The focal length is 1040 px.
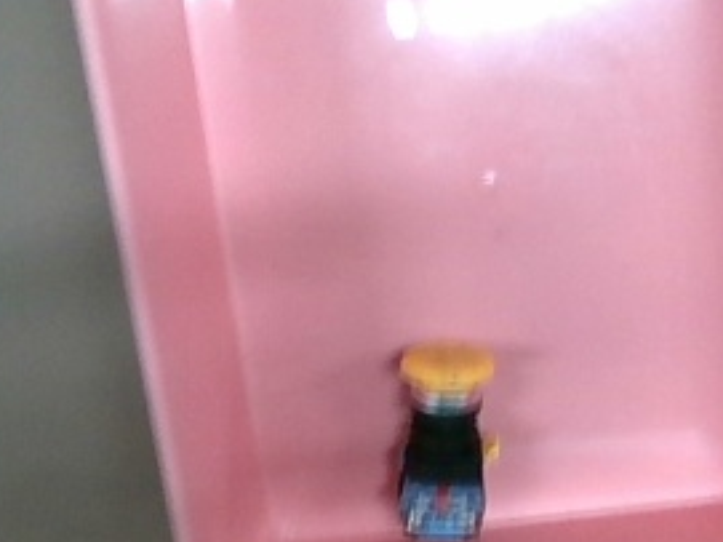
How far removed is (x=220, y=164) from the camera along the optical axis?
43.1 centimetres

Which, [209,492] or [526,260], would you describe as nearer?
[209,492]

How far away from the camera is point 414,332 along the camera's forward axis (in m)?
0.44

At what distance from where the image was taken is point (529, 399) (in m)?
0.44

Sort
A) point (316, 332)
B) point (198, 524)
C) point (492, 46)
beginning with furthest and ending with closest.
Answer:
1. point (316, 332)
2. point (492, 46)
3. point (198, 524)

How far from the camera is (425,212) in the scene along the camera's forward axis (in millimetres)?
428

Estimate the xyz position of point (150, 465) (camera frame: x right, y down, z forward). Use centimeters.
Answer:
(-9.1, 8.5, 45.6)

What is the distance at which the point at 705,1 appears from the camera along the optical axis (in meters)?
0.40

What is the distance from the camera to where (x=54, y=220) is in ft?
1.44

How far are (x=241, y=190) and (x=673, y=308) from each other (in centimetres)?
18.6

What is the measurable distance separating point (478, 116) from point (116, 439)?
207mm

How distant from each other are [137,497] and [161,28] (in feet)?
0.66

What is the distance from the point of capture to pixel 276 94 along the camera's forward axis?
42.4 centimetres

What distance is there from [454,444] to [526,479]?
0.168 feet

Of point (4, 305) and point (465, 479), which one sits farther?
point (4, 305)

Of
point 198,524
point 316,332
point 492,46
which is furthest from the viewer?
point 316,332

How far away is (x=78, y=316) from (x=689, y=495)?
0.28 metres

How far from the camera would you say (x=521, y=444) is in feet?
1.46

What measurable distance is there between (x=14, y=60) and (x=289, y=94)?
10.7 cm

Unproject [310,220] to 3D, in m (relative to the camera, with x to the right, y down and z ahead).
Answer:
(-0.020, -0.020, 0.433)

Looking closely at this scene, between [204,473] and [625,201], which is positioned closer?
[204,473]

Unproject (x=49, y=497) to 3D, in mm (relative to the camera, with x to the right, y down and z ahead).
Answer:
(-136, 100, 461)

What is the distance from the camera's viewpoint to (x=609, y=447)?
1.447 feet
